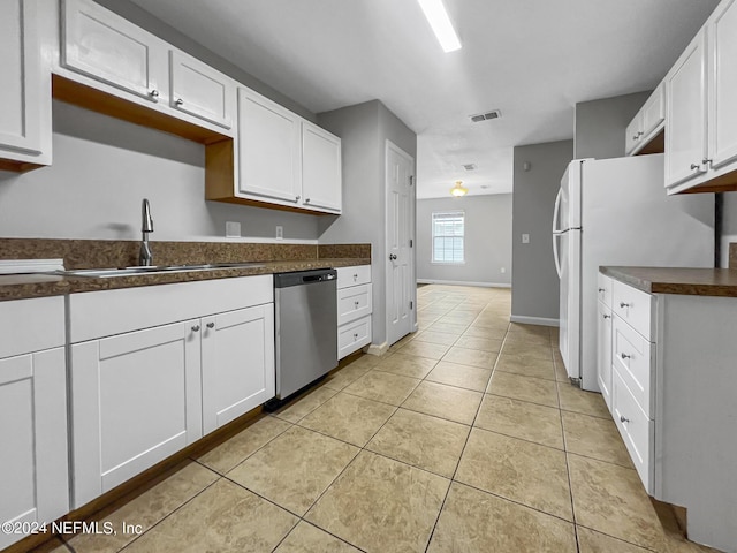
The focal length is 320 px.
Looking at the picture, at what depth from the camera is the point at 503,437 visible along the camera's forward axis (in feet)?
5.65

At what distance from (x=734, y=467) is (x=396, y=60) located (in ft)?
9.05

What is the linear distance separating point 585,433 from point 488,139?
361 cm

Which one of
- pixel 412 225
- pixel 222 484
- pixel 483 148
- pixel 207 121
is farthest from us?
pixel 483 148

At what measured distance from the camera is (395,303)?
336 centimetres

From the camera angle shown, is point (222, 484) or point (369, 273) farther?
point (369, 273)

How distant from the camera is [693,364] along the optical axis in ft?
3.59

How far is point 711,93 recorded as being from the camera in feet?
4.57

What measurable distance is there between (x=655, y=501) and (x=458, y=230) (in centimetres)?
784

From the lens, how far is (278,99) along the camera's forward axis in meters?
2.83

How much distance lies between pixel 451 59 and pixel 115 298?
8.47ft

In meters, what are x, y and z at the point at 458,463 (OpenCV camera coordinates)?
(0.42, 0.88, 1.51)

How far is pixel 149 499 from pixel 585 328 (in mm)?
2683

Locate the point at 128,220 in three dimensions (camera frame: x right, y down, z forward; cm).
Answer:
(-135, -31, 181)

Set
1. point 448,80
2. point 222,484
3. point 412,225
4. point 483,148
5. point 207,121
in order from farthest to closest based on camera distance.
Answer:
1. point 483,148
2. point 412,225
3. point 448,80
4. point 207,121
5. point 222,484

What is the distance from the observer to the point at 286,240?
9.60 ft

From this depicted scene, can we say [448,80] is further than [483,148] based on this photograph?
No

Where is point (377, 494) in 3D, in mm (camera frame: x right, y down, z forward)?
(35, 893, 1319)

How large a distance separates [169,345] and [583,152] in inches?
142

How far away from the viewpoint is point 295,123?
255 centimetres

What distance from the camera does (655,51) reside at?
7.43 feet

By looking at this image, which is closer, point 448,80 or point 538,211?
point 448,80

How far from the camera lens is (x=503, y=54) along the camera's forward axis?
2.34m
